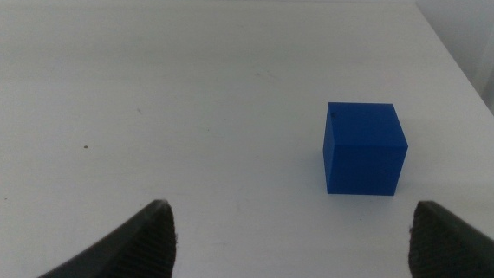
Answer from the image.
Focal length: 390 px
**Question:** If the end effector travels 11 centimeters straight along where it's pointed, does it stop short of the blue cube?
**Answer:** Yes.

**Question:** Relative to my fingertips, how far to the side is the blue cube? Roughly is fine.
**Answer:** Right 6 centimeters.

